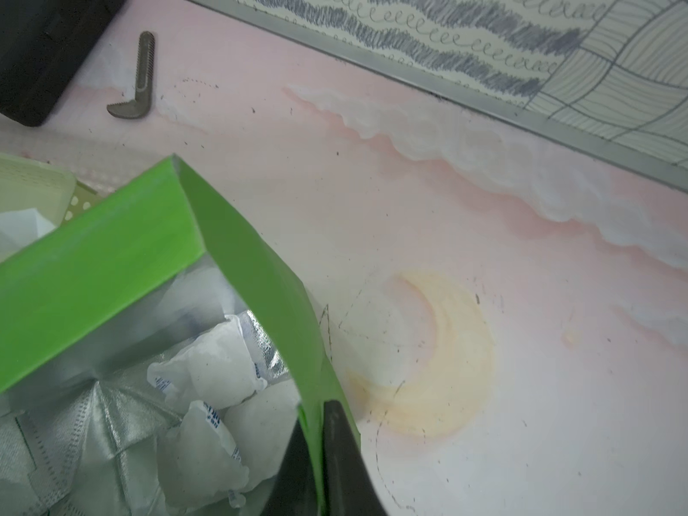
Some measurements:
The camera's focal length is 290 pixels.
Q: How far is the spot at pixel x=161, y=109 to the spot at pixel x=167, y=48, in cm? Leave out the unit.
A: 8.8
Q: Relative to the camera, is the spot at pixel x=161, y=109 farther off than the spot at pixel x=410, y=460?
A: yes
Q: How far away does the spot at pixel x=435, y=369 sit from the point where this was shot, in cm? Leave out the unit.
A: 30.3
